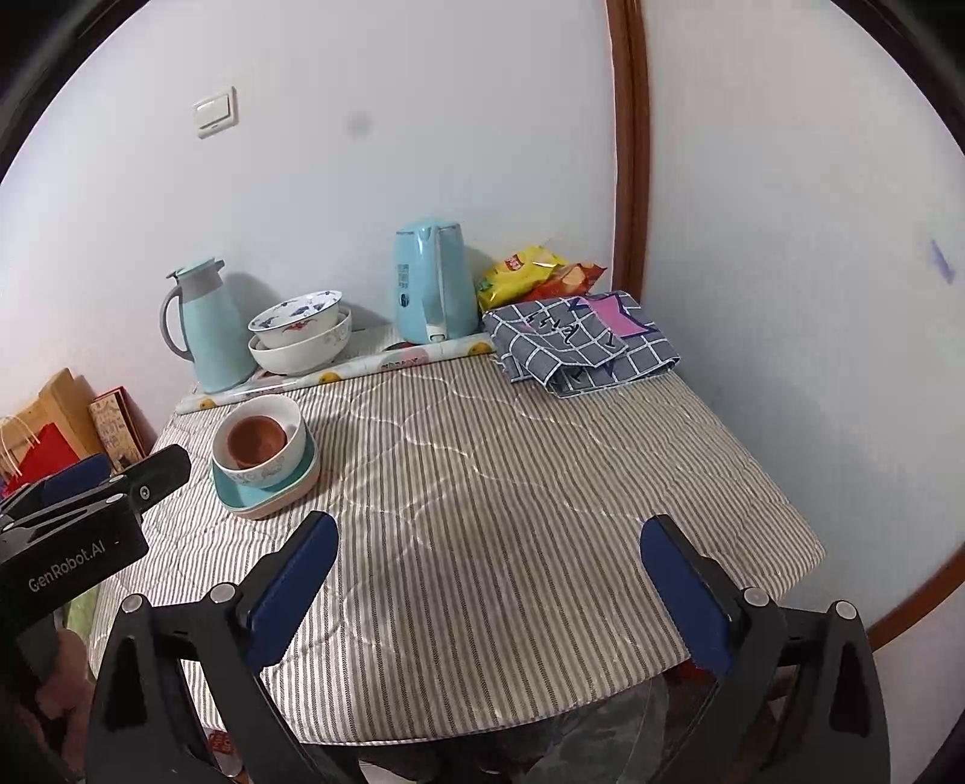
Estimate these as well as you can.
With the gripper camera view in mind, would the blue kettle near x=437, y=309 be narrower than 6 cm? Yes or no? no
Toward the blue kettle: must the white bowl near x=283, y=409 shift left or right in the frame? right
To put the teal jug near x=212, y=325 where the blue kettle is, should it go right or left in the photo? right
